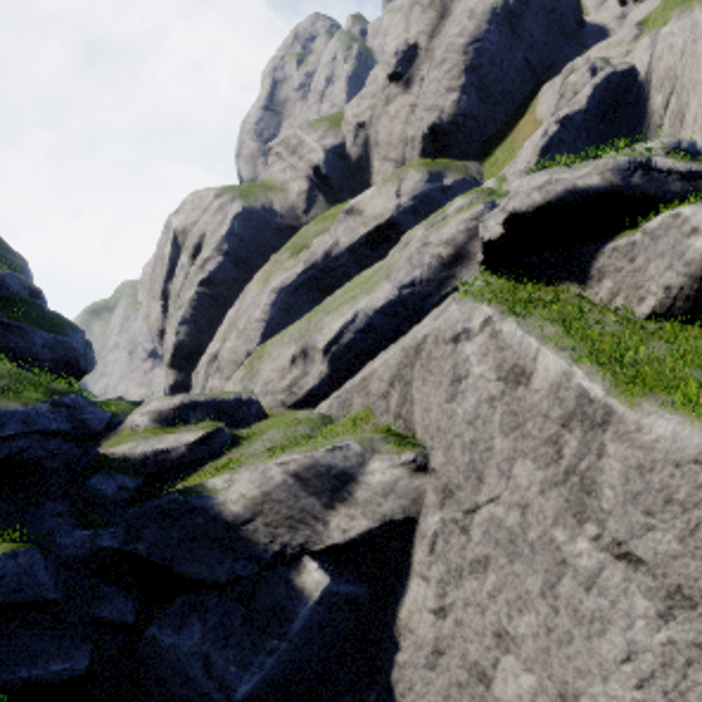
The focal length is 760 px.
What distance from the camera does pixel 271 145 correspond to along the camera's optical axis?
74.5m

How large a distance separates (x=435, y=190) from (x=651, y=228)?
120 ft

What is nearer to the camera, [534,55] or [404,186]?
[404,186]

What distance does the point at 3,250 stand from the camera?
217 feet

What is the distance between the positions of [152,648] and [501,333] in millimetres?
19584

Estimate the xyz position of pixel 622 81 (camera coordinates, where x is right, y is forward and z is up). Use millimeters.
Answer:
(17674, 49839, 17038)

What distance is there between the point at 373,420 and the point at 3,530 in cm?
1440

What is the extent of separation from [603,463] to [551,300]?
7.84 metres

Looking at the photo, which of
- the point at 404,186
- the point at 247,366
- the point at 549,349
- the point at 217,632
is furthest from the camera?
the point at 404,186

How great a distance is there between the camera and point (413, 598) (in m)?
28.9

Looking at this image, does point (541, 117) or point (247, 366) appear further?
point (541, 117)

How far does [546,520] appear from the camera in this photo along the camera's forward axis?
70.9 ft

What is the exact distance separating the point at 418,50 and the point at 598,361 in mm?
55428

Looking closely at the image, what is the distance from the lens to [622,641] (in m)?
18.0

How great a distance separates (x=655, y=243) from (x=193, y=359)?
160 ft

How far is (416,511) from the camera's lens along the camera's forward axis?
2869cm

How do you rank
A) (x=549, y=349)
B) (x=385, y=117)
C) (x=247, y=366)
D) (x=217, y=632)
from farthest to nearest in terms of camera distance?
(x=385, y=117) → (x=247, y=366) → (x=217, y=632) → (x=549, y=349)

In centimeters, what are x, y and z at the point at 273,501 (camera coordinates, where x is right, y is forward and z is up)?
(-289, 2922, -595)

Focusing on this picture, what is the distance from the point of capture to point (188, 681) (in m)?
30.0

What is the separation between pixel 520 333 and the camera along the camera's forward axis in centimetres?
2449

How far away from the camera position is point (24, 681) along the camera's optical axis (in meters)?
26.5

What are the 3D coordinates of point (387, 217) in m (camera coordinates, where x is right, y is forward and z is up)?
(3.12, 60.18, 10.04)

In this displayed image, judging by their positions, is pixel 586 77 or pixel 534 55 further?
pixel 534 55
